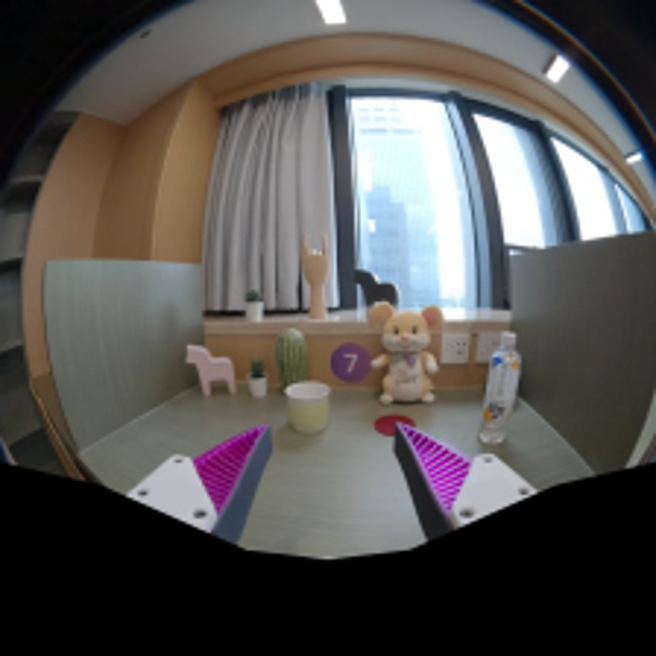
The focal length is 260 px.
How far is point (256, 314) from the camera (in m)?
0.784
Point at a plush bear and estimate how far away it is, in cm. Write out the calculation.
Pixel: (405, 332)
Edge pixels: (405, 311), (405, 399)
Apparent size = 399 - 311 = 88 px
True size: about 21.8 cm
Distance = focal length * true size / apparent size = 260 * 21.8 / 88 = 64.4 cm
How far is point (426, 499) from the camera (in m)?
0.080
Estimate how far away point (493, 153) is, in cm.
101.2
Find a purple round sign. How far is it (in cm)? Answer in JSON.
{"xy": [352, 364], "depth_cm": 73.1}
